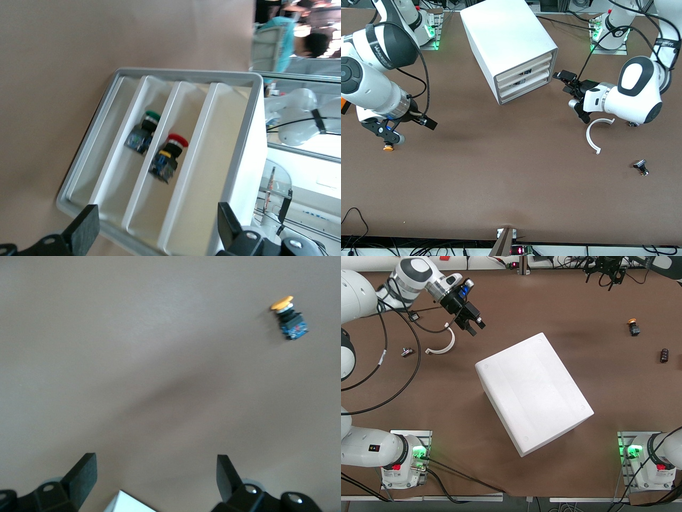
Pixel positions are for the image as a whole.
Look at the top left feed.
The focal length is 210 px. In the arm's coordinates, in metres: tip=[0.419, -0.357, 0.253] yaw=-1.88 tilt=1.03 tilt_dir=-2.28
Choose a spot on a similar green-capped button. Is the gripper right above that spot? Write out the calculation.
Similar green-capped button: pixel (144, 131)
Going straight down, the gripper lands at: (11, 135)
Offset right in the picture ≈ 0.154 m
Offset up in the picture ≈ -0.028 m
Picture right, in the arm's axes = (cos(yaw), sin(yaw)) = (cos(-1.88), sin(-1.88)) = (-0.304, -0.953)
Picture up, in the arm's axes = (-sin(yaw), cos(yaw)) = (0.953, -0.304)
Move = offset right × picture right + offset up × picture up = 0.154 × (-0.304, -0.953) + (-0.028) × (0.953, -0.304) = (-0.073, -0.138) m
Goal = tip + move = (0.419, -0.357) + (-0.073, -0.138) = (0.346, -0.495) m
Distance to move = √((-0.073)² + (-0.138)²) = 0.156 m
Lined up (within 0.02 m)? 0.156 ≥ 0.02, so no
